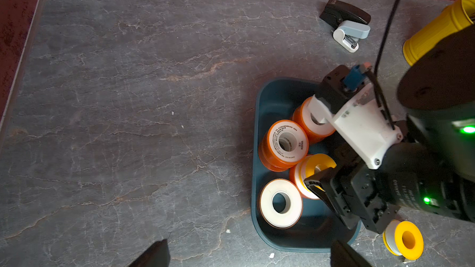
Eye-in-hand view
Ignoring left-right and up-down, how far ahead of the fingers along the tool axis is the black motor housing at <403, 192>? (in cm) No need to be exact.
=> 6 centimeters.
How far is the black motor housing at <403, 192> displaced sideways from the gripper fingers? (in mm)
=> 132 millimeters to the right.
